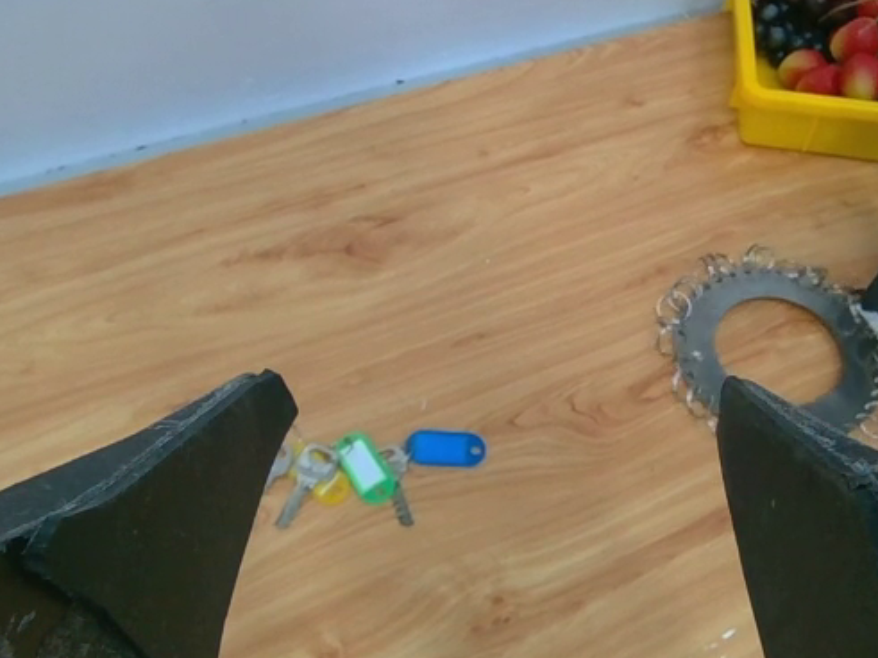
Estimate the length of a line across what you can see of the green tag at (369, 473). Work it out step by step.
Real span ≈ 4.7 cm
Opposite edges: (347, 435), (385, 501)
Apparent span = √((385 - 347)² + (501 - 435)²) = 76 px
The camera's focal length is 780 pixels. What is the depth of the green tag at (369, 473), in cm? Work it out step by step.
Distance = focal length · real span / apparent span = 780 · 4.7 / 76 = 48.2 cm
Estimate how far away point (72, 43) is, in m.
0.551
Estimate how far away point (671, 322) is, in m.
0.534
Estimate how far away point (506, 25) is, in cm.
70.5
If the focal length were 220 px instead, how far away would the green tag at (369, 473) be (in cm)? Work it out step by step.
Distance = focal length · real span / apparent span = 220 · 4.7 / 76 = 13.6 cm
